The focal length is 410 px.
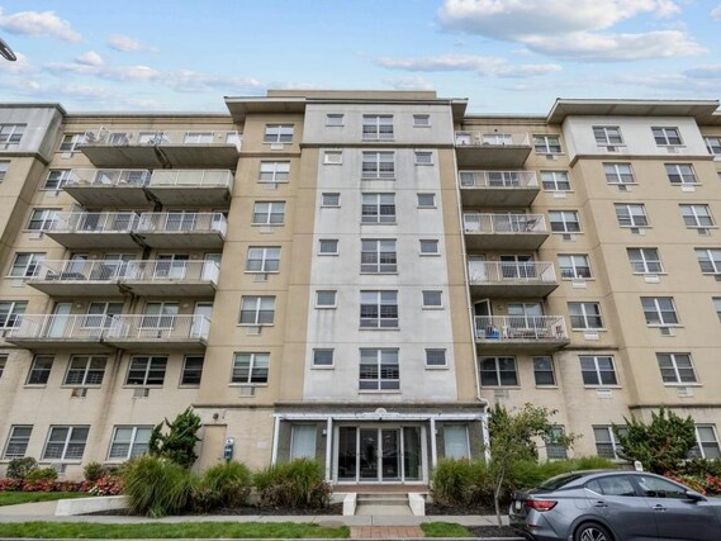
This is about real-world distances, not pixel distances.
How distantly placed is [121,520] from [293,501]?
15.4ft

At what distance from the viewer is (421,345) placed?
18.2 metres

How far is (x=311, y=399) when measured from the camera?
1726 cm

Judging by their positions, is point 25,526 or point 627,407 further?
point 627,407

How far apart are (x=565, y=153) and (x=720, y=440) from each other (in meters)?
16.1

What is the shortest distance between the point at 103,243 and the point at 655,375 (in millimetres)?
27591

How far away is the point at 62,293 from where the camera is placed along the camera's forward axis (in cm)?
2058

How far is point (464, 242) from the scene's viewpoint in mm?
20349

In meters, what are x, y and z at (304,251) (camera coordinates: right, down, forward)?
(-2.74, -0.94, 20.12)

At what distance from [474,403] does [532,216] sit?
10.2 m

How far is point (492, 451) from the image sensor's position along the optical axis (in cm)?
1062

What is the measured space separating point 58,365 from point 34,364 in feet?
3.97

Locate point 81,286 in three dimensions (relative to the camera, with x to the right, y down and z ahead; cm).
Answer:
(-1340, 79, 1993)

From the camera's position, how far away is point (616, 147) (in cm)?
2286

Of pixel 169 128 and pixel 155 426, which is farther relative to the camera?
pixel 169 128

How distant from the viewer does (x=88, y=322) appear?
789 inches

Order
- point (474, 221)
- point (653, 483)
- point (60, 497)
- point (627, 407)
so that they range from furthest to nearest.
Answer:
point (474, 221) → point (627, 407) → point (60, 497) → point (653, 483)

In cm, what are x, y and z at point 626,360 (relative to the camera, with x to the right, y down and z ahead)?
(1223, 413, 1826)

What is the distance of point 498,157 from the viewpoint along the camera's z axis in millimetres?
23111

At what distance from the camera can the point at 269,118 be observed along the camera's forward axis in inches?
975

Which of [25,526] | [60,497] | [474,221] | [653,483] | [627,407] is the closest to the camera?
[653,483]

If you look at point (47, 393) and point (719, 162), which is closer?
point (47, 393)

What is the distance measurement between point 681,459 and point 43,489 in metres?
24.6
